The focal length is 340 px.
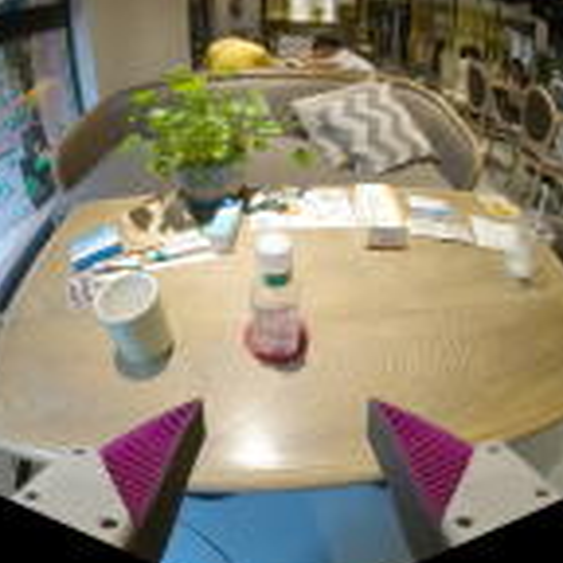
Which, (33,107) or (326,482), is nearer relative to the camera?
(326,482)

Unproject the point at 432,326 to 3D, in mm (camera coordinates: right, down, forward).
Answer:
(224, 67, 472)

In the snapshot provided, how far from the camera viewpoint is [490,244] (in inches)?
24.27

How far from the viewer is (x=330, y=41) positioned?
2.308 m

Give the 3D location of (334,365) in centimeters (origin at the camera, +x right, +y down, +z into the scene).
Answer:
(6.8, 10.9, 43.1)

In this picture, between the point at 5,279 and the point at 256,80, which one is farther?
the point at 256,80

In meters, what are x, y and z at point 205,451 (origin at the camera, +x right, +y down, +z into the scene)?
(-0.086, 0.191, 0.345)

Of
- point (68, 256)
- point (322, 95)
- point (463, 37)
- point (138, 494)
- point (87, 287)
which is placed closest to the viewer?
point (138, 494)

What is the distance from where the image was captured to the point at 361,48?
4.323m

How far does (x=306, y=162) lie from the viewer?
27.75 inches

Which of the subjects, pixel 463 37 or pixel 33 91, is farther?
pixel 463 37

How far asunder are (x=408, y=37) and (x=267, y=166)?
5422 millimetres

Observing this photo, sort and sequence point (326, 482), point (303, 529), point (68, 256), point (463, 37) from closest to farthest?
point (326, 482)
point (68, 256)
point (303, 529)
point (463, 37)

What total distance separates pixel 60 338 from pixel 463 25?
6.860m

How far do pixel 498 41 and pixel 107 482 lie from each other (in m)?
7.193

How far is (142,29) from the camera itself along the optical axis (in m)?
1.794

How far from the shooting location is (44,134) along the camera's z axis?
1249 mm

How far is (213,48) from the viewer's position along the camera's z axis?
1920 millimetres

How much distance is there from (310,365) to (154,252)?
355mm

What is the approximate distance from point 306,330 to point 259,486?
223 millimetres

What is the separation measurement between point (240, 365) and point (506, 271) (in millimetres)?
518

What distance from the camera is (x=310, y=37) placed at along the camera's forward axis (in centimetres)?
318.4

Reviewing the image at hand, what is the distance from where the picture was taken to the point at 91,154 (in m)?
1.298
